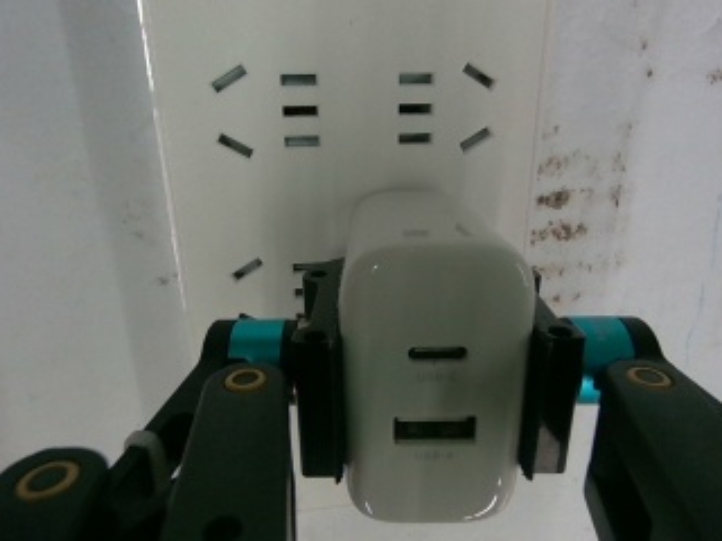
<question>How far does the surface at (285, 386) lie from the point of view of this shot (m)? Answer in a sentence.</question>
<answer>From the viewpoint of this photo, the surface at (285, 386) is 0.070 meters away.</answer>
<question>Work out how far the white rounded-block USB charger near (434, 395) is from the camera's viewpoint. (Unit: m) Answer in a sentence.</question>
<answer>The picture puts the white rounded-block USB charger near (434, 395) at a depth of 0.078 meters.</answer>
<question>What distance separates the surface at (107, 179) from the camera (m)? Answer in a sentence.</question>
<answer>The surface at (107, 179) is at a depth of 0.131 meters.</answer>
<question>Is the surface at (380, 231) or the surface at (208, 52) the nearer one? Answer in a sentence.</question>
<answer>Of the surface at (380, 231) and the surface at (208, 52), the shallower in depth is the surface at (380, 231).</answer>
